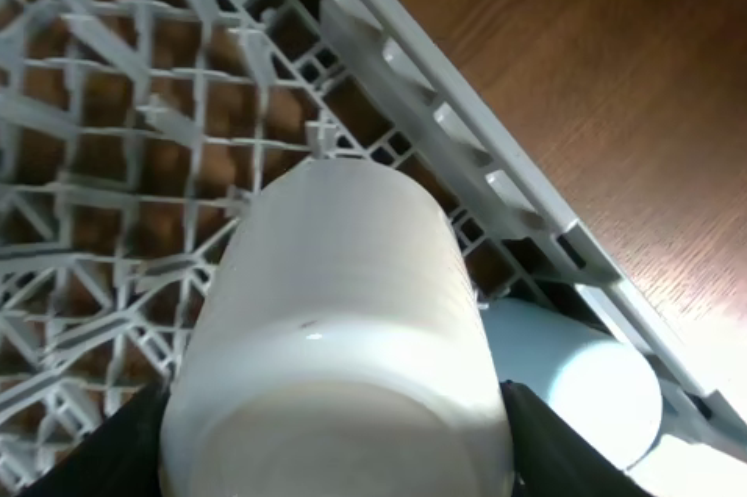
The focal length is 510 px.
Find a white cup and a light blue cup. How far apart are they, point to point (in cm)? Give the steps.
White cup: at (336, 321), depth ≈ 7.0 cm
Light blue cup: at (571, 383), depth ≈ 19.8 cm
Offset in the image plane ≈ 10.6 cm
Depth offset = 19.8 - 7.0 = 12.8 cm
Distance = sqrt(offset in the image plane^2 + depth offset^2) = sqrt(10.6^2 + 12.8^2) = 16.6 cm
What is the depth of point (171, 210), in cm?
30.6
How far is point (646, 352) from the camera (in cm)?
23.7
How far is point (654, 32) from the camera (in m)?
0.324
